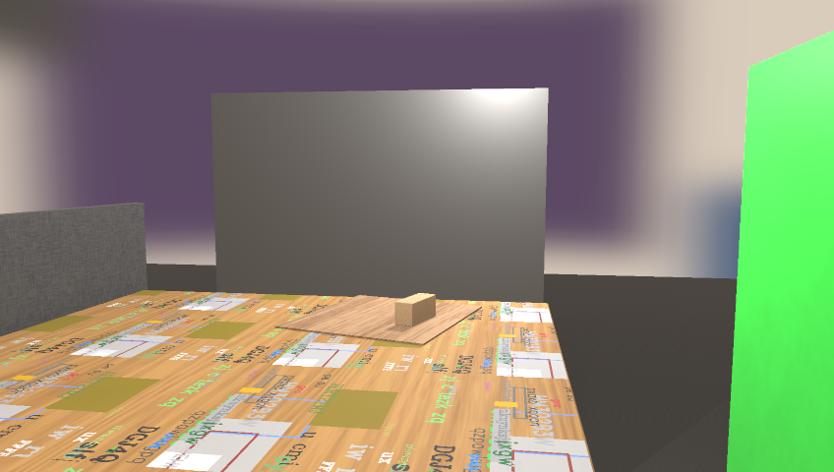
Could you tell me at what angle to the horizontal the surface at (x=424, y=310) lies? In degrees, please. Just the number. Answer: 90
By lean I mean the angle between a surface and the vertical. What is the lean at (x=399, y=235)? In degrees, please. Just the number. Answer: 0
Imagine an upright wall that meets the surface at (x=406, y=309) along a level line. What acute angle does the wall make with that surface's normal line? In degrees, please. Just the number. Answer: 90
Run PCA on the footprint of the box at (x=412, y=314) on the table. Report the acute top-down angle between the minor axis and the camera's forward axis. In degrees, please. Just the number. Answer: 62
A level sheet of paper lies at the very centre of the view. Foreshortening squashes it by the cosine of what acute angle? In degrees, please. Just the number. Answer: 84
